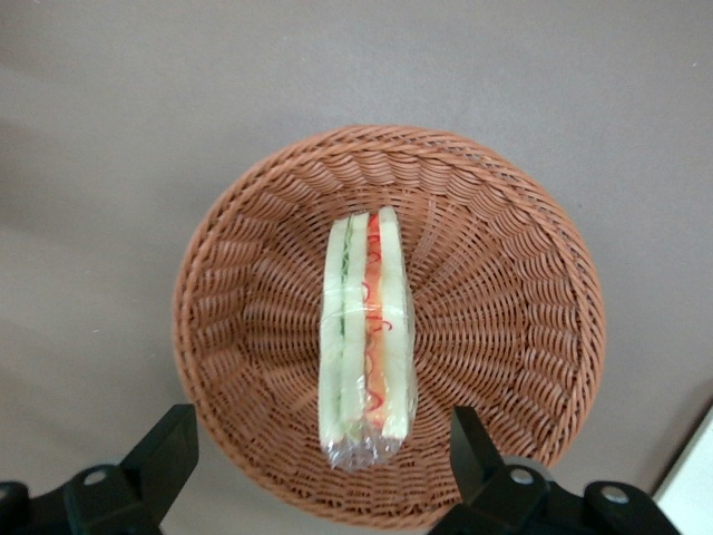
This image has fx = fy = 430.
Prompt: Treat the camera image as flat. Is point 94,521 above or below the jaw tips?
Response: In the camera image, point 94,521 is below the jaw tips.

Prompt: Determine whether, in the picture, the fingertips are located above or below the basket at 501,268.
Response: In the picture, the fingertips are below the basket at 501,268.

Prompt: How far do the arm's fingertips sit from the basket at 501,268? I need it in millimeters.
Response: It's 198 mm.

